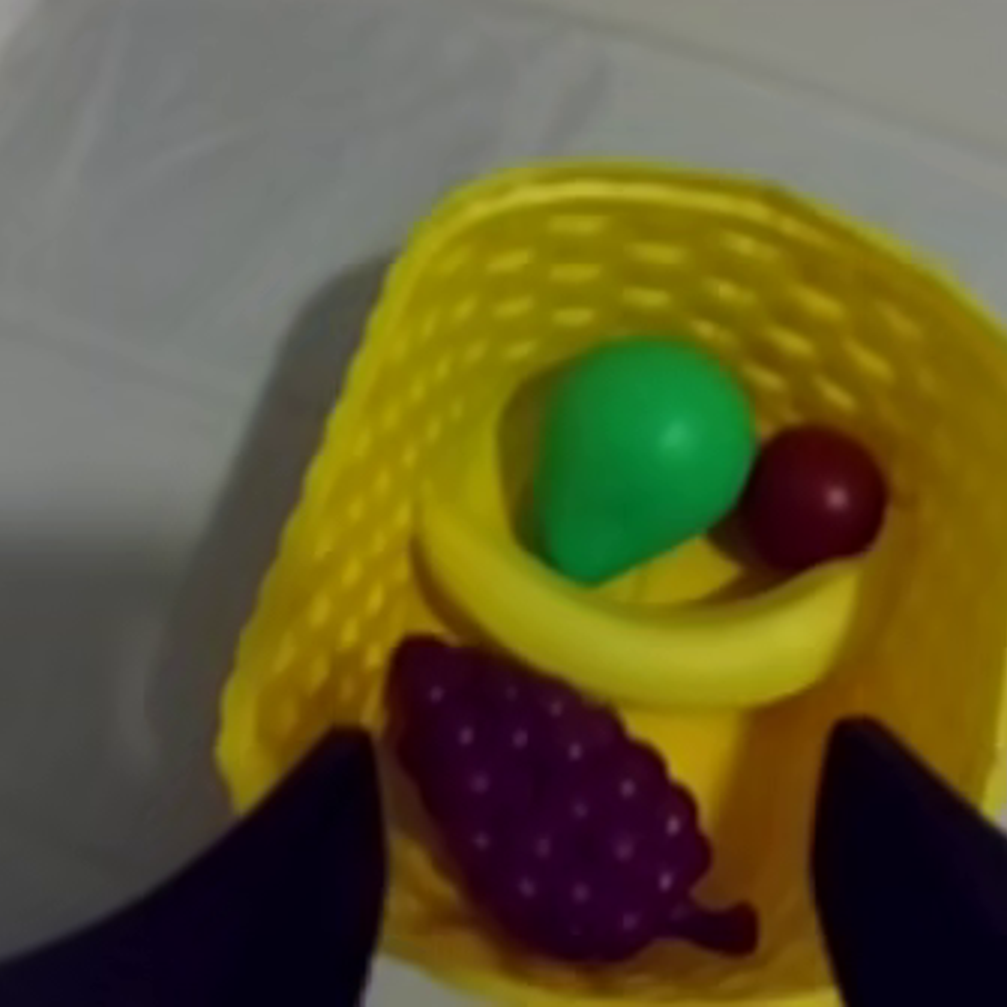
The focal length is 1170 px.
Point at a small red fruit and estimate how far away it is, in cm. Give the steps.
Location: (813, 496)
Edges: (734, 517), (881, 475)
Size in pixels = sqrt((881 - 734)**2 + (517 - 475)**2) = 153 px
True size ~ 5.3 cm
Distance from the camera = focal length * true size / size in pixels = 1170 * 5.3 / 153 = 40.5 cm
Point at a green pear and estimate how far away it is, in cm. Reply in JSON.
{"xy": [633, 451], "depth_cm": 36.6}
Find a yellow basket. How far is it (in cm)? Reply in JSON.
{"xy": [325, 555], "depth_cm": 29.8}
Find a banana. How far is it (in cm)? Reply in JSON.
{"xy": [639, 636], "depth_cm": 36.5}
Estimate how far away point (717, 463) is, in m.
0.375
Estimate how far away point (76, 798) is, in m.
0.351
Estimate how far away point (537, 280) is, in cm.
36.7
